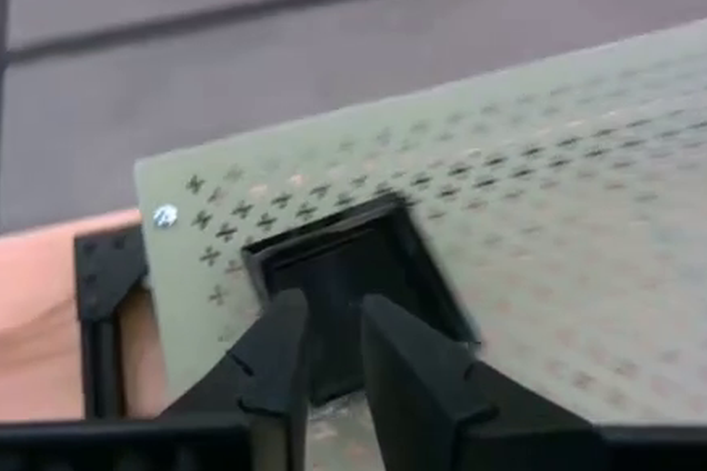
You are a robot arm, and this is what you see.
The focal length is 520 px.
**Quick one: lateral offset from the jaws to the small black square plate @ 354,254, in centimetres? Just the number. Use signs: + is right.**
+1.2

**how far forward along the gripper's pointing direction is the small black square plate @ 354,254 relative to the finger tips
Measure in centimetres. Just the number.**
7.7

